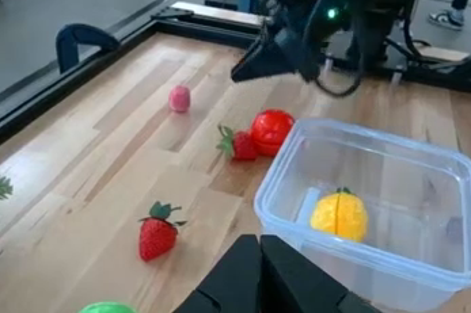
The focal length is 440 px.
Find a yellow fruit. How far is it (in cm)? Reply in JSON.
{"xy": [340, 216], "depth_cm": 37.3}
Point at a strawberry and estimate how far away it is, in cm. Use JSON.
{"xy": [232, 144], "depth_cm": 49.6}
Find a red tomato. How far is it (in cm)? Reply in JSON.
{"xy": [272, 130], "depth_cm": 48.3}
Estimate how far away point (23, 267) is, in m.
0.354
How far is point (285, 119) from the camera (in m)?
0.489
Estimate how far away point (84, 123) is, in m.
0.528
